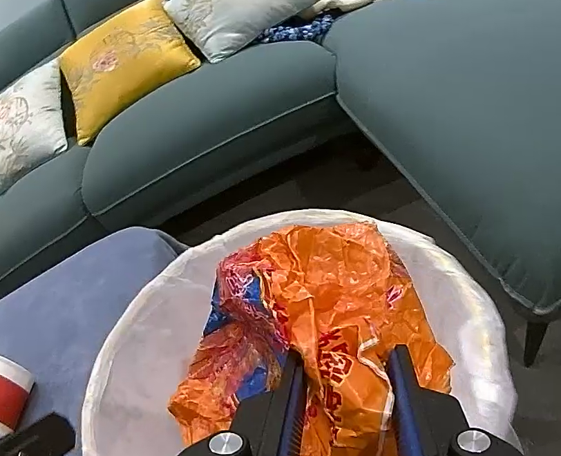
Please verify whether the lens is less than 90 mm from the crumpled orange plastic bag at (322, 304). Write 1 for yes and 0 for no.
0
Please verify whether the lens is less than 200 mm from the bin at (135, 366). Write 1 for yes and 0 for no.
0
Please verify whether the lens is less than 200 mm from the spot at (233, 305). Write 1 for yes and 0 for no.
1
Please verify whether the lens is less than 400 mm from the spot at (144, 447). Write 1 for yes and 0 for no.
1
